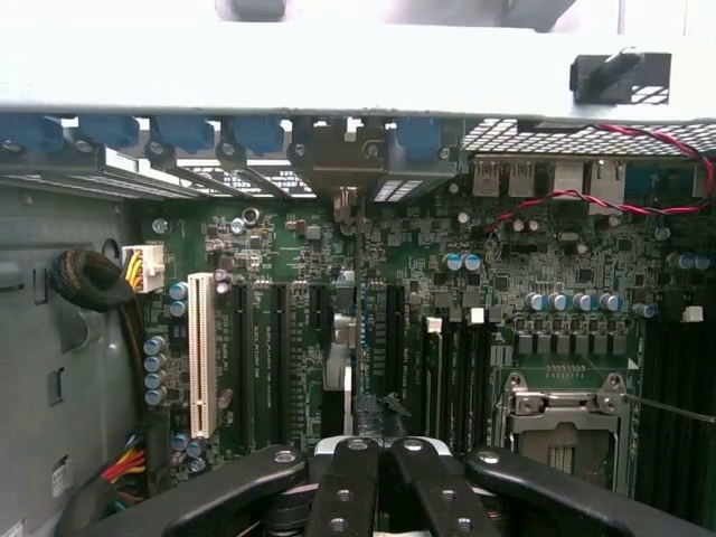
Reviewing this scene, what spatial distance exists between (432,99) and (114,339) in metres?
0.208

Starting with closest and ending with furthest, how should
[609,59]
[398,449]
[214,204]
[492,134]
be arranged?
1. [609,59]
2. [398,449]
3. [492,134]
4. [214,204]

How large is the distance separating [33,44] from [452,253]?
193 millimetres

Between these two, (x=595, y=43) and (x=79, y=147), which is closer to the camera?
(x=595, y=43)

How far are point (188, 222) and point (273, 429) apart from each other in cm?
12.1

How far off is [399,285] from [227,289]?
0.294ft

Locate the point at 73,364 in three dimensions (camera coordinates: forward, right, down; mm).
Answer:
(190, -124, 39)

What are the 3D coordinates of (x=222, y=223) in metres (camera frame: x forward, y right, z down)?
(0.234, -0.072, -0.027)

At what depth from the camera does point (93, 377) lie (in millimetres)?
204

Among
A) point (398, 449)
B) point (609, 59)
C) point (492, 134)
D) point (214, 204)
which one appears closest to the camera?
point (609, 59)

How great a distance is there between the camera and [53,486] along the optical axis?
0.585ft

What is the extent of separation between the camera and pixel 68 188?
0.559ft

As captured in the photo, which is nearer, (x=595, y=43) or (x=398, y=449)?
(x=595, y=43)

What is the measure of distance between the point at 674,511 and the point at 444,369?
15.8 cm

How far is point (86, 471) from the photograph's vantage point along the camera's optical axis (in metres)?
0.200

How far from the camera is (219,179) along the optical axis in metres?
0.161

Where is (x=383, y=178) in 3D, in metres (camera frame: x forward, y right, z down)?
(0.137, 0.008, -0.030)

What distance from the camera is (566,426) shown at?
242 millimetres

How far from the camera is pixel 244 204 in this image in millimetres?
233

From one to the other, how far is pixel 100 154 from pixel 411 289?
15.8 cm

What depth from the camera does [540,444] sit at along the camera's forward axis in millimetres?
243

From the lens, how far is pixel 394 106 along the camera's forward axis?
8.4 centimetres

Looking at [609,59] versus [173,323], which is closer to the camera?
[609,59]
